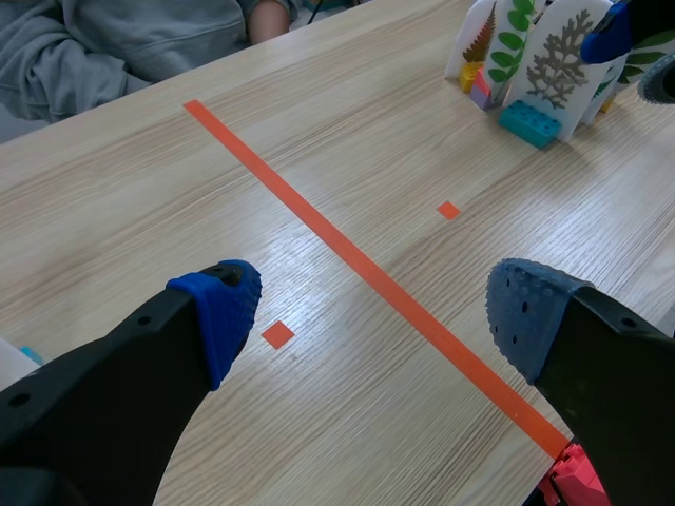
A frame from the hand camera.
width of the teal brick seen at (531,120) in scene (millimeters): 39
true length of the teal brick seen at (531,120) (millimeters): 69
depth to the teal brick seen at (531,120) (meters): 0.493
